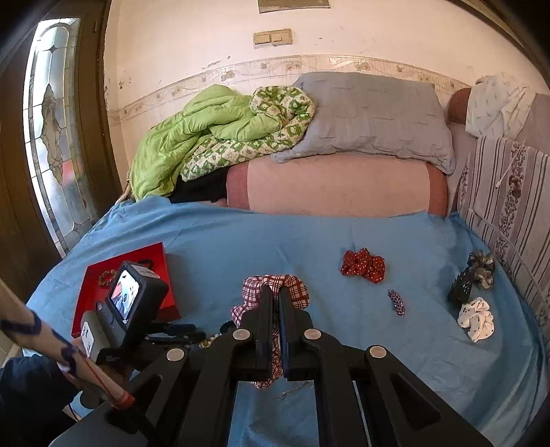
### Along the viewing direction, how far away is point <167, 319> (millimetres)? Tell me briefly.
It's 321 millimeters away.

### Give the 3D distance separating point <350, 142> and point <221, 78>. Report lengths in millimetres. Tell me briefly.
About 676 millimeters.

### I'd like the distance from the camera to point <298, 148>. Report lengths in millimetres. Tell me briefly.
Estimated at 630 millimeters.

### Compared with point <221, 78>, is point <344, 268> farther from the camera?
nope

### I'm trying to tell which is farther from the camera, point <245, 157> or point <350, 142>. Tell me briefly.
Point <245, 157>, by depth.

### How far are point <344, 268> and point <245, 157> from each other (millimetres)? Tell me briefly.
About 496 millimeters apart.

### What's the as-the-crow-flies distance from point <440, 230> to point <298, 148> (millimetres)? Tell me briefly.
About 520 millimeters.

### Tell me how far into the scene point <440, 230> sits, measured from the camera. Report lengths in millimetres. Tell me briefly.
It's 486 millimeters away.

